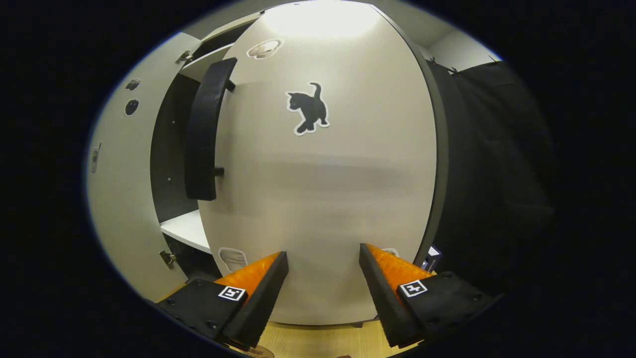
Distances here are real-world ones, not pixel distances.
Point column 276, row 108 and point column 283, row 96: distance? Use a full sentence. Measured point to point, point column 276, row 108 and point column 283, row 96 are 0.6 in apart.
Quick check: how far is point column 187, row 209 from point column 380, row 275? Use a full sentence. A straight line from point column 187, row 209 to point column 380, row 275 would be 19.3 in long.
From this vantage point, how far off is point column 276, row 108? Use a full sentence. Point column 276, row 108 sits 5.1 in from the camera.
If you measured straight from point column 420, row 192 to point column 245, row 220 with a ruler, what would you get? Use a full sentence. The distance separating point column 420, row 192 and point column 245, row 220 is roughly 7.2 in.
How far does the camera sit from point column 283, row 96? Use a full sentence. From where the picture was taken, point column 283, row 96 is about 5.0 in away.
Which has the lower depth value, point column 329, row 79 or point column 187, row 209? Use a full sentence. Of point column 329, row 79 and point column 187, row 209, the one in front from the camera's view is point column 329, row 79.
